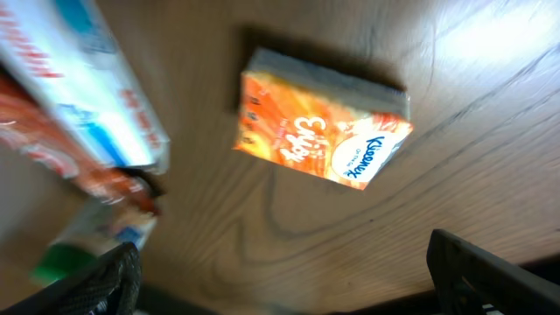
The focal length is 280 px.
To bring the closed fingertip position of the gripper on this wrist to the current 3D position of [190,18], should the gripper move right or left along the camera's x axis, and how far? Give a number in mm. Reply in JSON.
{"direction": "left", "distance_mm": 40}

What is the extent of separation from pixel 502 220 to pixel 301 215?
13.4 cm

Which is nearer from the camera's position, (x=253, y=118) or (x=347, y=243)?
(x=253, y=118)

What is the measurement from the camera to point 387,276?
0.27 meters

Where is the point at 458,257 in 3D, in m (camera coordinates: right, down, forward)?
(0.050, 0.028, 0.077)

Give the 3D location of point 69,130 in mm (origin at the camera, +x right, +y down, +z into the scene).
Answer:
(-130, -16, 176)

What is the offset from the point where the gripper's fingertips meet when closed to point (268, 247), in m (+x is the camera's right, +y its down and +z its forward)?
(-0.009, 0.057, 0.192)

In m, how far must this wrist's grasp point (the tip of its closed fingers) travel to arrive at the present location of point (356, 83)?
0.08

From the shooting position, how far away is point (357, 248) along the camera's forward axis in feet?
0.81

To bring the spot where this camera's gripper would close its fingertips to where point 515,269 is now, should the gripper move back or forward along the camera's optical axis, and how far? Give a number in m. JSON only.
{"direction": "back", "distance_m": 0.026}

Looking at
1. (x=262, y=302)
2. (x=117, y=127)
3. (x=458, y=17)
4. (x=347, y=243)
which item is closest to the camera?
(x=458, y=17)

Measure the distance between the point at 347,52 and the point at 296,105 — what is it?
0.114 feet

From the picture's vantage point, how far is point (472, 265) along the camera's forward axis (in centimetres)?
7.3

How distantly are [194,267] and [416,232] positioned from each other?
296mm

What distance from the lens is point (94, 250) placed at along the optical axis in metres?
0.23

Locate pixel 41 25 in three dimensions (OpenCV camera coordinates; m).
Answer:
(-0.101, -0.056, 0.120)

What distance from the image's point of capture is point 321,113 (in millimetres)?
114

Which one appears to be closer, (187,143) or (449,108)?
(449,108)

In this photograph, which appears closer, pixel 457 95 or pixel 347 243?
pixel 457 95

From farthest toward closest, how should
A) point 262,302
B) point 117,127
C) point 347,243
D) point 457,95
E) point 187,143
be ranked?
point 262,302 > point 347,243 > point 187,143 > point 117,127 > point 457,95

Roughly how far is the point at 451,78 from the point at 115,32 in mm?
161

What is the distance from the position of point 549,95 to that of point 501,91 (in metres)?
0.02

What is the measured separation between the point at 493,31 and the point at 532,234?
5.75 inches

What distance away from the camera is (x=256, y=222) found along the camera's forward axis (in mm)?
256

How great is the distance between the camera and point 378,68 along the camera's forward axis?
126 mm

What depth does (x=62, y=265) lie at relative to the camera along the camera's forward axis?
215mm

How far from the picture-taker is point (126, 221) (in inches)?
9.83
